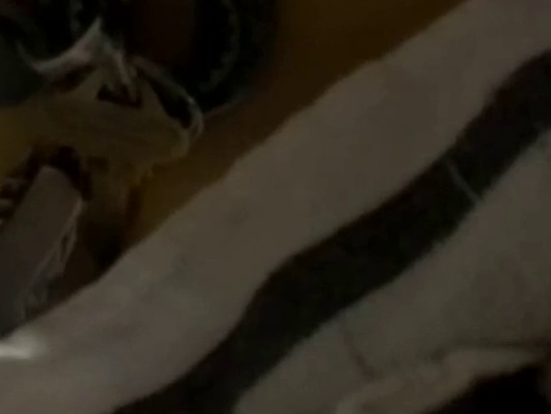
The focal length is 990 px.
(1) Roughly how far is point column 81, row 163 from point column 306, row 45 in the actual scene? In inches, please. Number only.
Solution: 2.2
(2) What's the 3D distance point column 155, row 34 to point column 26, row 0? In inches, please. Number only.
Solution: 1.0
(3) Estimate the camera's range to point column 155, row 34. In inches, please. Number only.
Solution: 8.1
(4) What distance is point column 371, row 349 from the camera at? In inches, please. Number only.
Solution: 6.0
(5) Does the gap between the lens and point column 62, row 264 exceed 6 inches?
Solution: yes
(6) How far is point column 81, row 163 from me, looking through this camera? In inches, please. Number only.
Solution: 8.6
